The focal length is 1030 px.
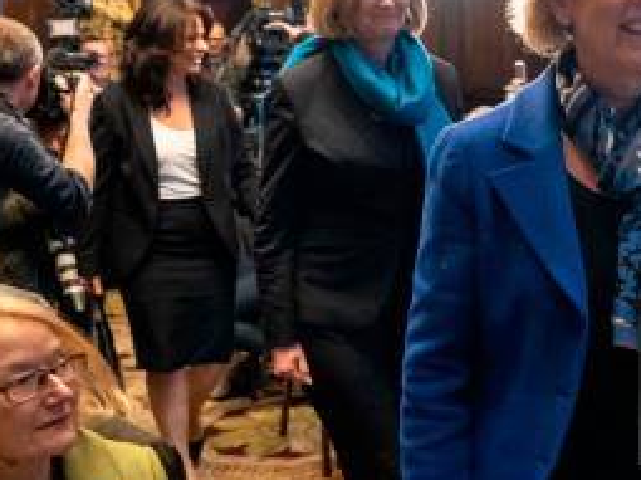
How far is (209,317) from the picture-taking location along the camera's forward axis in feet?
9.74

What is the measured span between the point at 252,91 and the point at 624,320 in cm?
390

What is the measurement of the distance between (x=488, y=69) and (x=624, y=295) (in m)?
9.26

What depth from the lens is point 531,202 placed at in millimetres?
1207

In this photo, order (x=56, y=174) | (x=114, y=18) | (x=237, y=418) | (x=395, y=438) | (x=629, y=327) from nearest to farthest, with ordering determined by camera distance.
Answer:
1. (x=629, y=327)
2. (x=395, y=438)
3. (x=56, y=174)
4. (x=237, y=418)
5. (x=114, y=18)

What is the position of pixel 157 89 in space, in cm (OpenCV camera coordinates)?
(-44, -42, 296)

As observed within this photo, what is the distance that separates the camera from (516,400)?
1228 mm

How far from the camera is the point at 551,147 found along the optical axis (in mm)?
1233

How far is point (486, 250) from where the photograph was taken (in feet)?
4.07

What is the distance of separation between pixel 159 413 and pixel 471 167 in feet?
6.62

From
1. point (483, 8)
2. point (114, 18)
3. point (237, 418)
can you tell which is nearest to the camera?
point (237, 418)

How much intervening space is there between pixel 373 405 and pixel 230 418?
8.06ft

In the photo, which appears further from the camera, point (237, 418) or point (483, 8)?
point (483, 8)

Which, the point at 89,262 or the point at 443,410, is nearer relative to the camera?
the point at 443,410

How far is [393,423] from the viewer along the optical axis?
2.13 metres

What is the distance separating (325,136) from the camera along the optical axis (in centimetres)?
217

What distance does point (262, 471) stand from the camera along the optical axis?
3.88 metres

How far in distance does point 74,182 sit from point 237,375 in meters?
2.17

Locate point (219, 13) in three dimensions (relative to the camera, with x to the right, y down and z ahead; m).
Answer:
(-0.86, -1.99, 9.36)

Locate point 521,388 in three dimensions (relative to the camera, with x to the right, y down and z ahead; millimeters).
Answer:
(241, 179, 1225)

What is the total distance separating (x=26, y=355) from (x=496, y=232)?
639 millimetres

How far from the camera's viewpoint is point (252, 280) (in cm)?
437

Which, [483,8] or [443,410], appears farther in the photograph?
[483,8]
